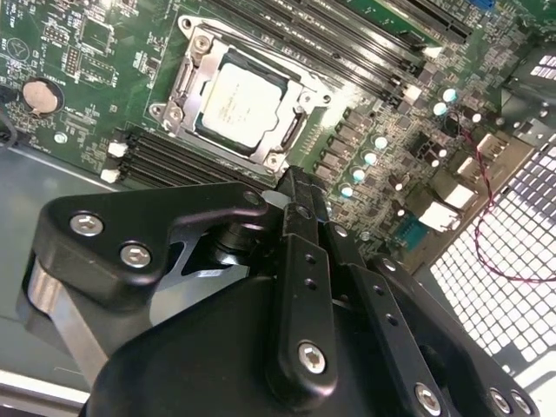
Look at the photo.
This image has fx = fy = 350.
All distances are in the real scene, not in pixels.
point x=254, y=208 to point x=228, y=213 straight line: 1.0 centimeters
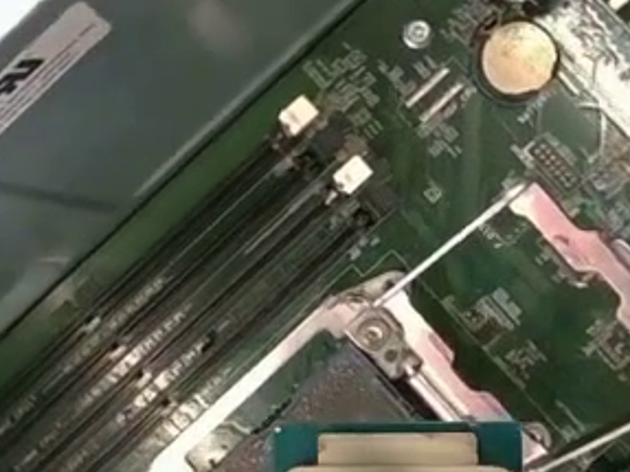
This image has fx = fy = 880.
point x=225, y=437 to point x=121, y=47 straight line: 12.5 centimeters
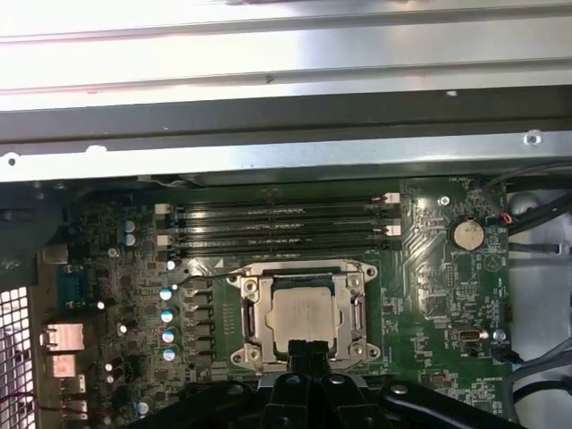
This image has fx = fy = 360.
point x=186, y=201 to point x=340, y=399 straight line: 17.6 centimeters
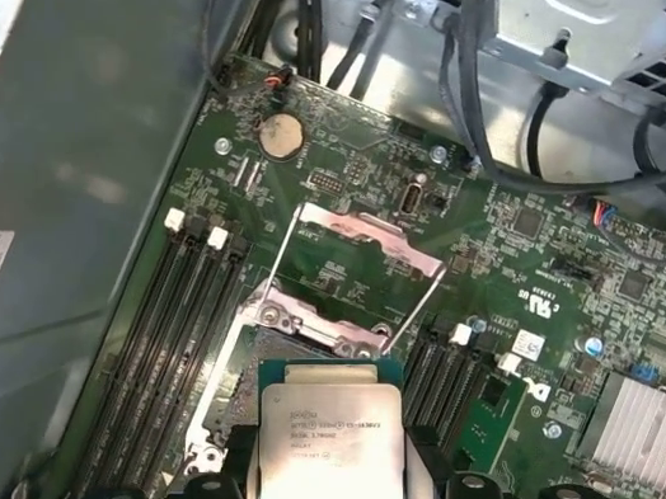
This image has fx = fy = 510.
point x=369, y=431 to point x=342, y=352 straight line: 7.9 centimeters
